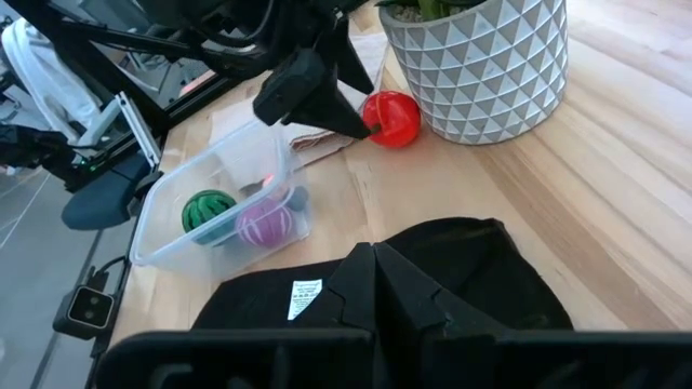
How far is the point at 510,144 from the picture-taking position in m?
0.299

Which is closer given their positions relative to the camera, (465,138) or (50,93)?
(465,138)

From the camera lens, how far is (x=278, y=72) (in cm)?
23.9

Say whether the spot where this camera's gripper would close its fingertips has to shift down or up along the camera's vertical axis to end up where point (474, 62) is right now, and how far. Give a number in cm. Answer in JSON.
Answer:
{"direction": "up", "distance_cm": 11.5}

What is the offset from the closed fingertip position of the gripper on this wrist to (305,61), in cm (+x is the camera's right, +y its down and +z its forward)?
(-3.6, -11.1, 12.7)

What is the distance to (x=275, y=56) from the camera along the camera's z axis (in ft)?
0.892

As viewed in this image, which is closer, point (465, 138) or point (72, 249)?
point (465, 138)

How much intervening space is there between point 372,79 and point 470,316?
0.435 m

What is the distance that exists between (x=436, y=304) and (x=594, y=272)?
0.202 meters

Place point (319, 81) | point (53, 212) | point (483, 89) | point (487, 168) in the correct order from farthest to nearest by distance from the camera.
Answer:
1. point (53, 212)
2. point (487, 168)
3. point (483, 89)
4. point (319, 81)

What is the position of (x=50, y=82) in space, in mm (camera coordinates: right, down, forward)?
(-1158, -461, 1385)

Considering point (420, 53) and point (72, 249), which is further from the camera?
point (72, 249)

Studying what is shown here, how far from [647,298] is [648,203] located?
0.212 feet

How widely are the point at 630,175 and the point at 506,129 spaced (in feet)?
0.297

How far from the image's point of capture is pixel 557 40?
258 mm

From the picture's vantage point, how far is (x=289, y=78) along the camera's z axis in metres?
0.229

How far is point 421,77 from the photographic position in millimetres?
276

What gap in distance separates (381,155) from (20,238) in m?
3.815

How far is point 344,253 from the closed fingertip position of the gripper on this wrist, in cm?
20.9

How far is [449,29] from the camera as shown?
233 millimetres

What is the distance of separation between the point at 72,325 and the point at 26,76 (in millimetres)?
1517

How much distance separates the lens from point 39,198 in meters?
3.341

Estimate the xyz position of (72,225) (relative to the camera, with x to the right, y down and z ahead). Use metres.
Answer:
(-1.134, 0.111, 1.469)

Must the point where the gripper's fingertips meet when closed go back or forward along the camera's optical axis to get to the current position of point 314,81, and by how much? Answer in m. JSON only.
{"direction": "forward", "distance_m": 0.127}

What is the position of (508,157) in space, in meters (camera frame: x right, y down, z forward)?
(0.138, -0.035, 0.293)

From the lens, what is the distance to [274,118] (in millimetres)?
250

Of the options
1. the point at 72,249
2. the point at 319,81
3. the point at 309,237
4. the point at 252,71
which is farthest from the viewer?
the point at 72,249
